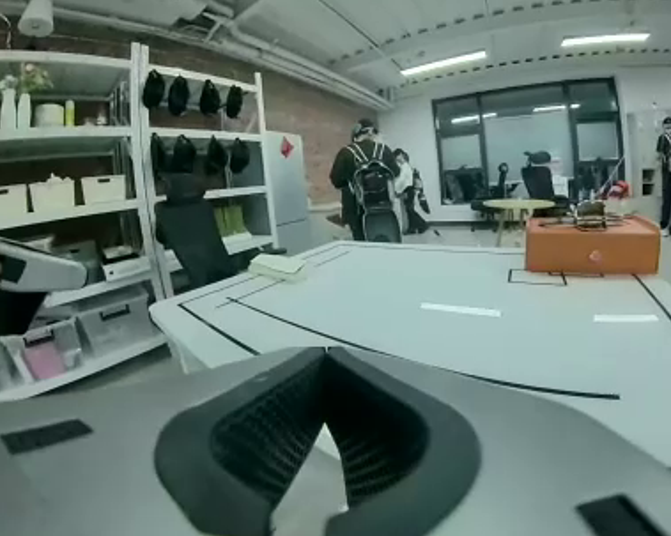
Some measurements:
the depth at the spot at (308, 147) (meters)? 3.39
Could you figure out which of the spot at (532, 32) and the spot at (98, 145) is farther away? spot at (532, 32)
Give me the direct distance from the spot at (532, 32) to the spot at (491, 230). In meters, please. 3.22
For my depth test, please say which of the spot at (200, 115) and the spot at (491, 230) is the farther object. spot at (491, 230)
